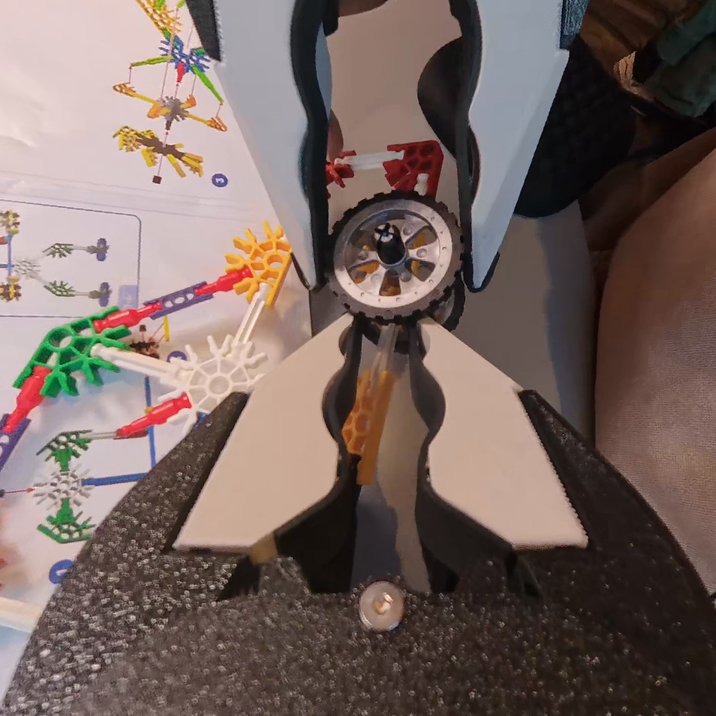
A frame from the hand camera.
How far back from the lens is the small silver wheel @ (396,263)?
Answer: ~4.9 inches.
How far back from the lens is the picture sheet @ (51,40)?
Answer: ~7.2 inches.
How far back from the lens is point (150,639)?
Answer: ~2.1 inches.
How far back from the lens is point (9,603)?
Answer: ~4.9 inches.
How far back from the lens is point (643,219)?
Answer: ~8.9 inches.
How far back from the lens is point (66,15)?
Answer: ~7.4 inches.
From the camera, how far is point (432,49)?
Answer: ~10.2 inches.
